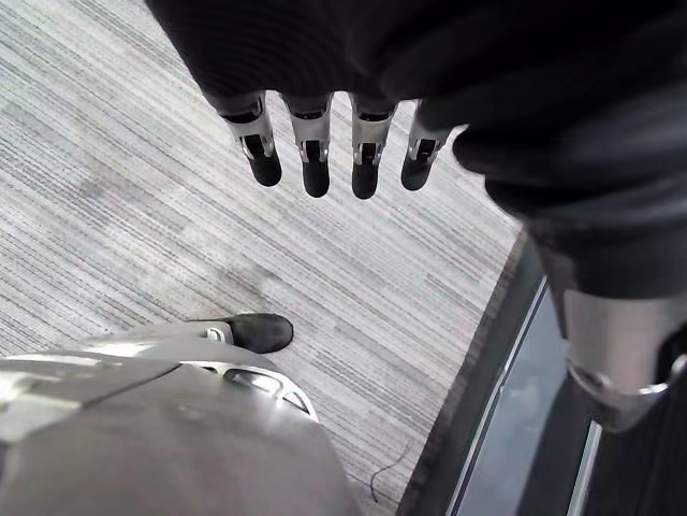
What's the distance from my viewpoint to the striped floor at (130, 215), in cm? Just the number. 55.3
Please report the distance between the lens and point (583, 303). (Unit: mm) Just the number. 74
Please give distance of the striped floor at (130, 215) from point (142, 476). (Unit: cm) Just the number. 57.1
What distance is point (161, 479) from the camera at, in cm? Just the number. 10.2
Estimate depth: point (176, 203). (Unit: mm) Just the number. 574
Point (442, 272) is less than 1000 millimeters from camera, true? yep
